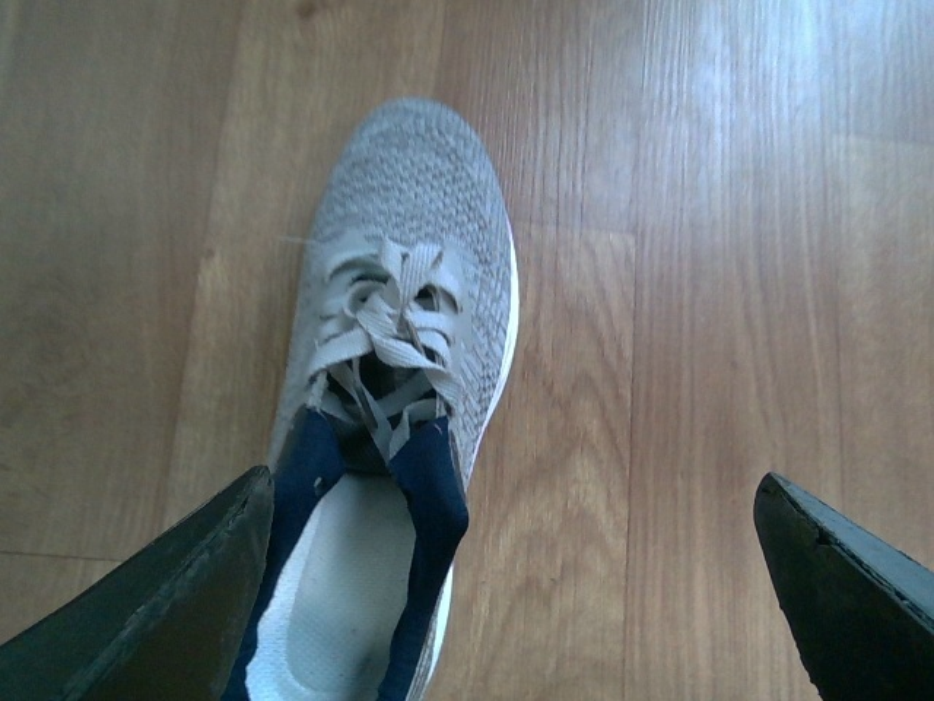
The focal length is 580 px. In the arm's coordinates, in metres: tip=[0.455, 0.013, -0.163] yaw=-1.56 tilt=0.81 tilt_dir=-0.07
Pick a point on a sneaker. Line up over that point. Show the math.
Sneaker: at (402, 292)
Where the gripper would land: (475, 501)
Offset right in the image ≈ -0.023 m
Offset up in the image ≈ 0.062 m
Image right, in the arm's axes = (cos(yaw), sin(yaw)) = (cos(-1.56), sin(-1.56)) = (0.011, -1.000)
Image up, in the arm's axes = (-sin(yaw), cos(yaw)) = (1.000, 0.011)
Move = offset right × image right + offset up × image up = -0.023 × (0.011, -1.000) + 0.062 × (1.000, 0.011) = (0.062, 0.024) m
New position = tip + move = (0.455, 0.013) + (0.062, 0.024) = (0.517, 0.037) m
Length of the move = √(0.062² + 0.024²) = 0.066 m
Lined up before the move (within 0.02 m)? 0.066 ≥ 0.02, so no
